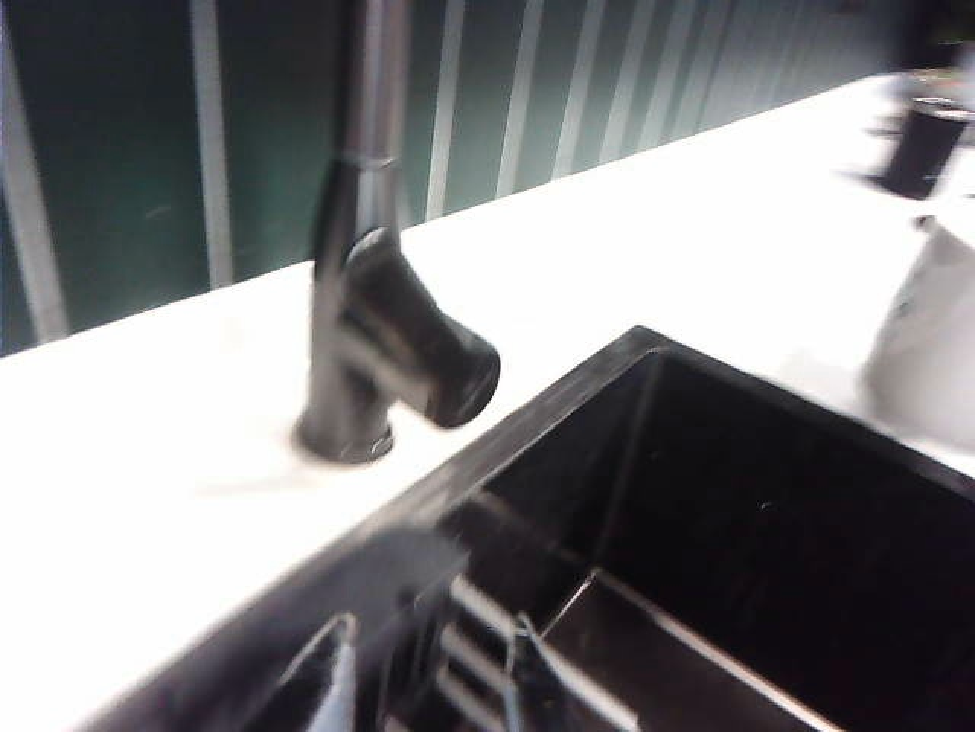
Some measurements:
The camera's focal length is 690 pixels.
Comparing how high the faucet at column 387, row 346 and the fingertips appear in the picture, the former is higher.
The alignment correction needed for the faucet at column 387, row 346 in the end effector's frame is 1.2 in left and 1.1 in down.
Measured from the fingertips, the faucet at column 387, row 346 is 5.8 in away.
